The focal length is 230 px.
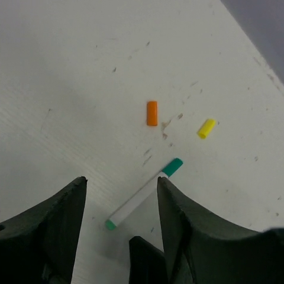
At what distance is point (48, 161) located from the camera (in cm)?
23.2

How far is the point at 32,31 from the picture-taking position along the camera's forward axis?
0.233 meters

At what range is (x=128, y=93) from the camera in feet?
0.917

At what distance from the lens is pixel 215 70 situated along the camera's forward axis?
0.349 m

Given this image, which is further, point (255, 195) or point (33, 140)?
point (255, 195)

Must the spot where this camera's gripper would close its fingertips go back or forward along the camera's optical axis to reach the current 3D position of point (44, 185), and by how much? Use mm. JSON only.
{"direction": "forward", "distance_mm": 81}

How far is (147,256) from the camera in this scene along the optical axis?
0.222 meters

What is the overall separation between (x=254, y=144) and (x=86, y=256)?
30.4 centimetres

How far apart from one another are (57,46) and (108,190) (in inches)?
6.55

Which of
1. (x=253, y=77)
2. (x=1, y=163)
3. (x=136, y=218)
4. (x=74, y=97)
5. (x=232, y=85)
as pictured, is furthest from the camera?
(x=253, y=77)

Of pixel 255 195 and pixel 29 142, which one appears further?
pixel 255 195

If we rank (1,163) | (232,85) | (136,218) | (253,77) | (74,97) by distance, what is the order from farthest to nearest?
(253,77) > (232,85) > (136,218) > (74,97) > (1,163)

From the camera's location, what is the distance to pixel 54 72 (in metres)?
0.241

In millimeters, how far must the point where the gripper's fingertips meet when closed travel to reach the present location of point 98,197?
118

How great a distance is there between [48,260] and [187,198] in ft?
0.209

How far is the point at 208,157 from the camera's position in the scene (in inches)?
13.07

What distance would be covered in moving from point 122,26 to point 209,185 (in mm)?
242

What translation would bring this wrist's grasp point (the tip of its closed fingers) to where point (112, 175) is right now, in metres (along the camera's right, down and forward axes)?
(-0.022, 0.013, 0.115)

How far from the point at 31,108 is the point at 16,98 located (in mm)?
16

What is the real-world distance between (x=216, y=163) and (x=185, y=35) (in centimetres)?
18.7

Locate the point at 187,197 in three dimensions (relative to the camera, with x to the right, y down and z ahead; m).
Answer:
(0.021, 0.027, 0.110)

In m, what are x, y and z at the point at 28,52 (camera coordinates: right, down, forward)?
(-0.115, -0.091, 0.231)

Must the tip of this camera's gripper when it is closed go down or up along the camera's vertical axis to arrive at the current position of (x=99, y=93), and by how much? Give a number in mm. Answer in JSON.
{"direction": "up", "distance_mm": 80}

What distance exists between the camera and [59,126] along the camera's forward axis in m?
0.240

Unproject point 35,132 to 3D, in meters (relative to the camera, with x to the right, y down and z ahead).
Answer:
(-0.107, -0.009, 0.228)

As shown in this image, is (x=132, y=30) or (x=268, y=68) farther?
(x=268, y=68)

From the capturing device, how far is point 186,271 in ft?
0.267
